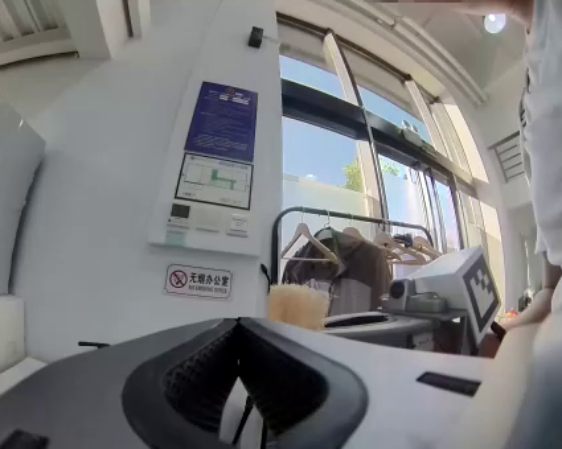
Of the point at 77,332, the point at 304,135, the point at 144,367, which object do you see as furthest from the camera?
the point at 304,135

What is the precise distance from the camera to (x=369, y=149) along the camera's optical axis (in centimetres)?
156.5

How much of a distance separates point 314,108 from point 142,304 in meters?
1.677

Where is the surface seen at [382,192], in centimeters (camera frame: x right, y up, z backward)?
(78.3, 24.0, -149.2)

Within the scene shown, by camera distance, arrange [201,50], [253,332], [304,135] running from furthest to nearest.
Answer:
[304,135] > [201,50] > [253,332]

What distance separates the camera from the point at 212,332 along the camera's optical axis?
0.291 ft

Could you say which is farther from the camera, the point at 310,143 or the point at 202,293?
the point at 310,143

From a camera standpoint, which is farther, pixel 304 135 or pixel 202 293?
pixel 304 135

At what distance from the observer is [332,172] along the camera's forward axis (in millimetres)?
1472

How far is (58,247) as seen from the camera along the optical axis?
0.475 meters

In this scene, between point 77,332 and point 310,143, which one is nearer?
point 77,332

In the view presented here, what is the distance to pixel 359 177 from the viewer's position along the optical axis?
1.580 metres

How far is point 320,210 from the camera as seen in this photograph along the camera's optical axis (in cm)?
91.6

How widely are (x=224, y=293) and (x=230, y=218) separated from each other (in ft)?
0.964

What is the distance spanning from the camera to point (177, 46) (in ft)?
2.880

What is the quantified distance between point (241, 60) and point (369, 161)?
1.203 meters

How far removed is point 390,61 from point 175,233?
3.695 m

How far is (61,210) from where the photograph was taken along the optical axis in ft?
1.646

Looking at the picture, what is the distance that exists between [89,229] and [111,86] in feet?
2.608

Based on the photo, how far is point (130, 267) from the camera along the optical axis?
59.5cm

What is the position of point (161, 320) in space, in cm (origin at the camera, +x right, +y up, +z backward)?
(-42.0, -36.2, -60.4)

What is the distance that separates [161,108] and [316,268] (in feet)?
3.433

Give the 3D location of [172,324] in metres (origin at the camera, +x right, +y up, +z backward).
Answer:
(-0.382, -0.377, -0.616)
